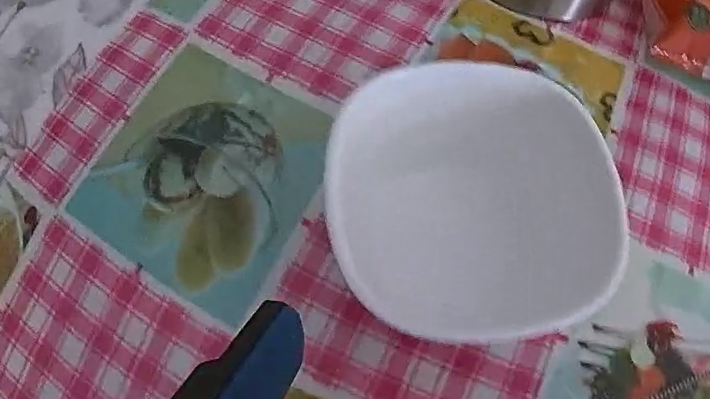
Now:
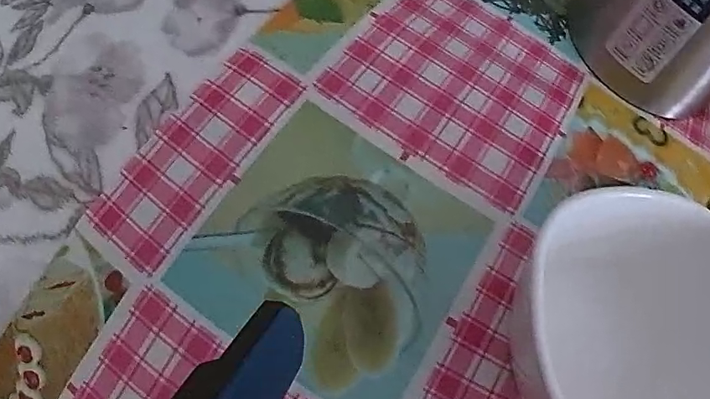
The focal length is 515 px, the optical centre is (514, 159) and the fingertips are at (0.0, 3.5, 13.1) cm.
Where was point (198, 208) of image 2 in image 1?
[96, 145]
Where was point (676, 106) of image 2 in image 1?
[568, 8]
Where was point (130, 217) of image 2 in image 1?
[45, 162]
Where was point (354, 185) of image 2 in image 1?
[222, 108]
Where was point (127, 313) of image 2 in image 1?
[39, 240]
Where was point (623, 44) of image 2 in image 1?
out of view
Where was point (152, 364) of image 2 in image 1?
[55, 281]
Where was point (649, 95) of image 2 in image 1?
out of view
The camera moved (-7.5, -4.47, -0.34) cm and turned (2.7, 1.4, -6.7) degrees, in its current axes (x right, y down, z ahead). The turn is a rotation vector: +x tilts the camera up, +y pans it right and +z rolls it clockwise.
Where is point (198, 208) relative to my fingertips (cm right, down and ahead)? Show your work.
Same point in image 1: (96, 145)
Lens distortion: too large to triangulate
Depth by eye ≈ 19.7 cm
Right of the camera ≈ -14.1 cm
Down from the camera ≈ 2.2 cm
Offset = (right, down, depth) - fingertips = (-14.1, 2.2, 19.7) - (0.0, 3.5, 13.1) = (-14.1, -1.3, 6.6) cm
Between the fingers? no
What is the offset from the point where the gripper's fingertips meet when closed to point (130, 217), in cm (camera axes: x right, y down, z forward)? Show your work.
Same point in image 1: (45, 162)
Lens distortion: too large to triangulate
Depth by eye ≈ 18.1 cm
Right of the camera ≈ -17.1 cm
Down from the camera ≈ 2.6 cm
Offset = (right, down, depth) - fingertips = (-17.1, 2.6, 18.1) - (0.0, 3.5, 13.1) = (-17.1, -0.9, 5.0) cm
Between the fingers? no
